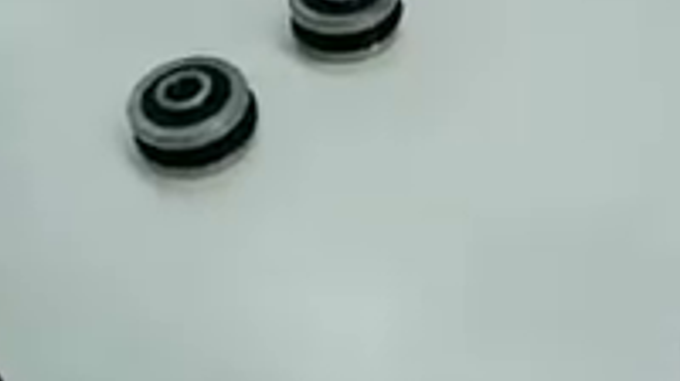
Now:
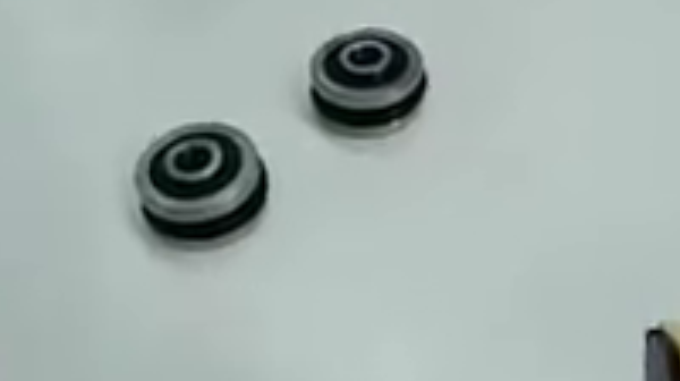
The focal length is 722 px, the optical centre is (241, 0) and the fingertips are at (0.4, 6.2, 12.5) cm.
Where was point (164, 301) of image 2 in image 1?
[161, 232]
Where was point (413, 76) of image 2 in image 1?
[388, 1]
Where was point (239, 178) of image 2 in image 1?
[228, 106]
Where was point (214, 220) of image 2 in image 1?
[205, 147]
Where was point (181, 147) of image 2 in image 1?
[172, 80]
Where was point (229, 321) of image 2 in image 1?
[225, 251]
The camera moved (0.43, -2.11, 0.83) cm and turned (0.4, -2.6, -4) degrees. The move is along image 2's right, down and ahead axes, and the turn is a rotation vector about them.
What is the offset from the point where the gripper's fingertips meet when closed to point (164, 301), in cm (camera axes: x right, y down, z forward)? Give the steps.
Match in image 1: (161, 232)
Lens distortion: too large to triangulate
Depth by eye ≈ 20.8 cm
Right of the camera ≈ -2.4 cm
Down from the camera ≈ 9.3 cm
From the fingertips = (right, down, depth) − fingertips = (-2.4, 9.3, 20.8) − (0.4, 6.2, 12.5) = (-2.8, 3.1, 8.3) cm
Is that point where the fingertips would close? no
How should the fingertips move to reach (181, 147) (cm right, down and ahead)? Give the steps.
Match in image 1: (172, 80)
Lens distortion: small
Corrected for the turn = (172, 80) rotated by (-0.4, 2.6, 4) degrees = (199, 81)
Disparity in y = 81 − 147 = -66 px
Pixels from centre = 81 − 0 = 81 px
Depth = (focal length × move down − pixels from centre × move ahead) ÷ disparity = (722 × (-2.11) − 81 × 0.83) ÷ (-66) = (-1523.42 − 67.23) ÷ (-66) = -1590.65 ÷ (-66) = 24.1 cm
Right of the camera = (x − centre x) × depth ÷ focal length = (181 − 241) × 24.1 ÷ 722 = -2.0 cm
Down from the camera = (y − centre y) × depth ÷ focal length = (147 − 0) × 24.1 ÷ 722 = 4.9 cm
From the fingertips = (right, down, depth) − fingertips = (-2.0, 4.9, 24.1) − (0.4, 6.2, 12.5) = (-2.4, -1.3, 11.6) cm
Is that point where the fingertips would close? no
